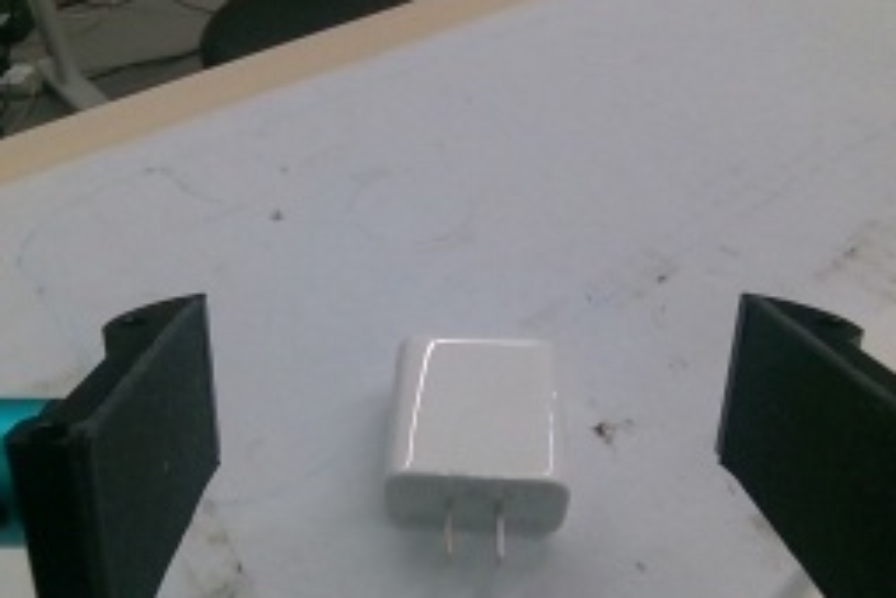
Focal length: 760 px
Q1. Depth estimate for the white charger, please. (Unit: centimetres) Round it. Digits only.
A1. 20

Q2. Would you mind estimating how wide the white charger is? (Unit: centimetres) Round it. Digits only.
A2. 4

